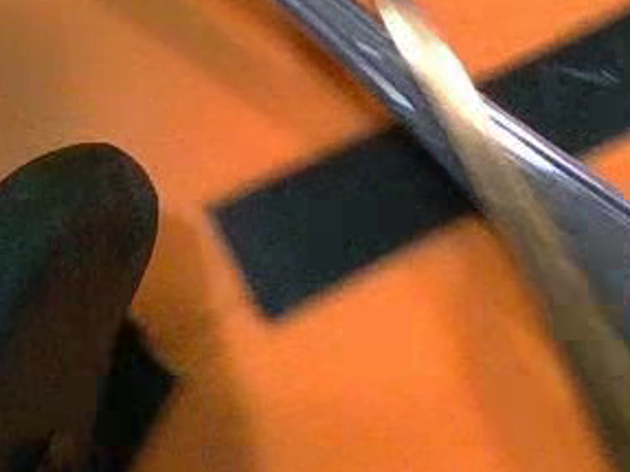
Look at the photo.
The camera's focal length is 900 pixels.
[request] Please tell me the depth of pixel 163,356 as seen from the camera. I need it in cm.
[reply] Around 10.7 cm.
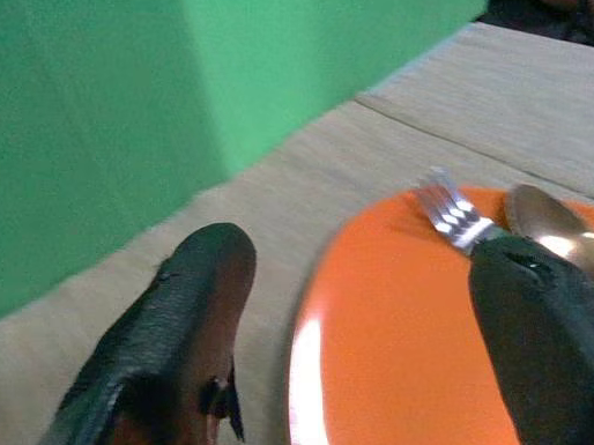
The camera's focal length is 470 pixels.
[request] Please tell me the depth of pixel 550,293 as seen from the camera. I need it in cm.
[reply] Around 7.2 cm.
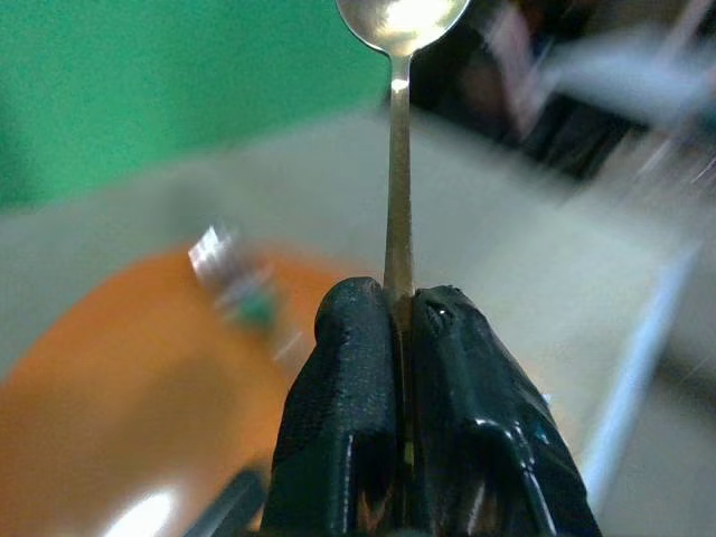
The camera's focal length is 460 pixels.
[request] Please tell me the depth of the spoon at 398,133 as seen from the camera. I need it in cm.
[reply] Around 11.8 cm.
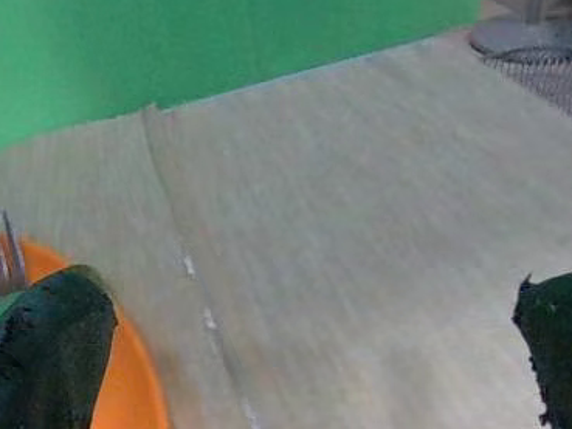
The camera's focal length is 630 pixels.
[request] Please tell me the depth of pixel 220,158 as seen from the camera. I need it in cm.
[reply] Around 35.4 cm.
